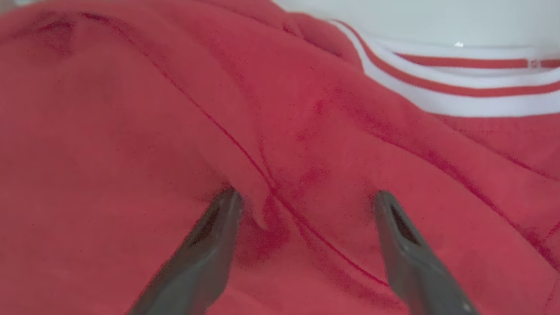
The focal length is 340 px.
Say the depth of the point at (510,209). [meters]
0.126
Say the depth of the point at (517,200). [meters]
0.126
Say the depth of the point at (558,154). [meters]
0.126
